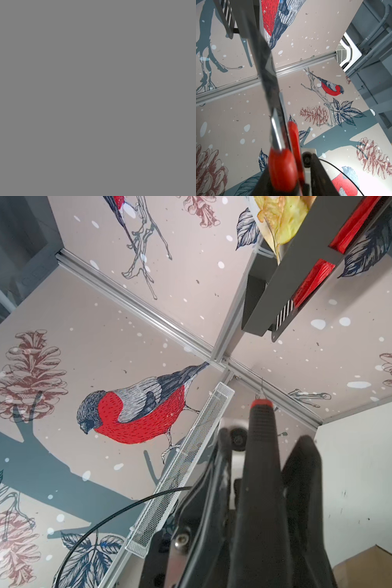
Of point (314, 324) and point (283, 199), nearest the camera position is point (283, 199).
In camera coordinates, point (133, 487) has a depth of 781 mm.
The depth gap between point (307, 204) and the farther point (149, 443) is 573 mm.
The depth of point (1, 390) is 838 mm.
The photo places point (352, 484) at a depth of 514 mm.
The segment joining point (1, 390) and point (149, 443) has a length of 397 mm.
